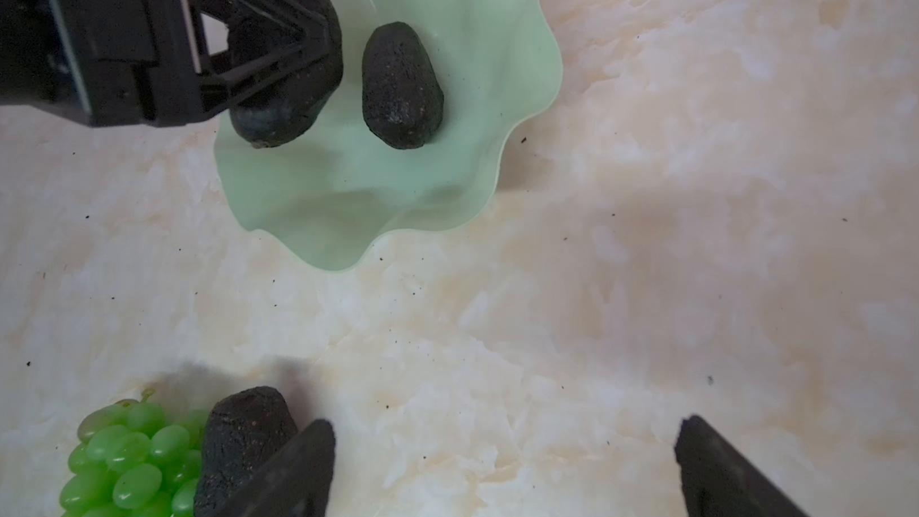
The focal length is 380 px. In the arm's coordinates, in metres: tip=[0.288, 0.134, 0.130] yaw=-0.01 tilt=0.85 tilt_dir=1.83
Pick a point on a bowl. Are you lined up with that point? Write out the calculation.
Bowl: at (374, 199)
Where the gripper would land if lowered vertically: (563, 398)
Error right in the image: about -0.122 m
Error up in the image: about 0.119 m
Image right, in the arm's axes = (cos(yaw), sin(yaw)) = (cos(-0.01), sin(-0.01)) = (1.000, -0.010)
Image up, in the arm's axes = (-sin(yaw), cos(yaw)) = (0.010, 1.000)
Move = error right * image right + error up * image up = -0.122 * (1.000, -0.010) + 0.119 * (0.010, 1.000) = (-0.121, 0.120) m
Target = tip + move = (0.288, 0.134) + (-0.121, 0.120) = (0.167, 0.254) m
Length of the move = sqrt((-0.121)^2 + 0.120^2) = 0.170 m
Lined up (within 0.02 m)? 0.170 >= 0.02, so no
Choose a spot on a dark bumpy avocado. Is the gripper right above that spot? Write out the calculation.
Dark bumpy avocado: at (286, 112)
Where the gripper would land if lowered vertically: (563, 398)
Error right in the image: about -0.115 m
Error up in the image: about 0.127 m
Image right, in the arm's axes = (cos(yaw), sin(yaw)) = (cos(-0.01), sin(-0.01)) = (1.000, -0.010)
Image up, in the arm's axes = (-sin(yaw), cos(yaw)) = (0.010, 1.000)
Move = error right * image right + error up * image up = -0.115 * (1.000, -0.010) + 0.127 * (0.010, 1.000) = (-0.114, 0.128) m
Target = tip + move = (0.288, 0.134) + (-0.114, 0.128) = (0.174, 0.262) m
Length of the move = sqrt((-0.114)^2 + 0.128^2) = 0.171 m
Lined up (within 0.02 m)? 0.171 >= 0.02, so no
